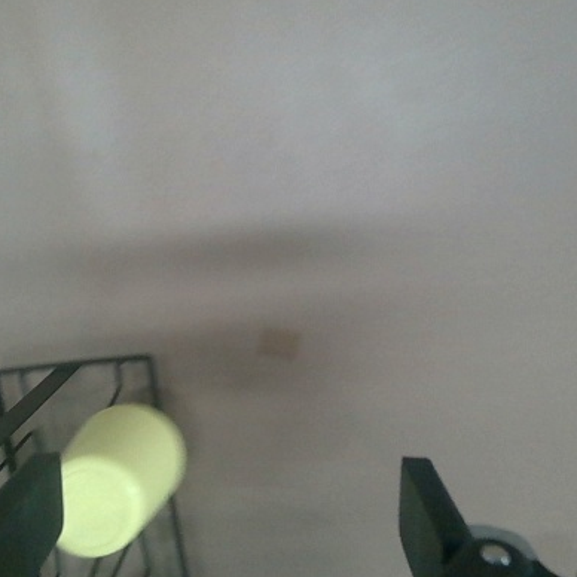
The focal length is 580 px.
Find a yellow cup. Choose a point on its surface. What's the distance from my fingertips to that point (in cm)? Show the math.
Where the fingertips would meet: at (236, 469), depth ≈ 16.4 cm
Yellow cup: at (124, 461), depth ≈ 32.1 cm
Ahead = object depth - fingertip depth = 32.1 - 16.4 = 15.7 cm
Right of the fingertips ≈ -7.3 cm
Down from the fingertips ≈ 5.3 cm
Total distance = sqrt(ahead^2 + right^2 + down^2) = sqrt(15.7^2 + (-7.3)^2 + 5.3^2) = 18.1 cm
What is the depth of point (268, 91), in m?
0.422
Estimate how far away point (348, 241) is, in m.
0.438
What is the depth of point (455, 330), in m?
0.446
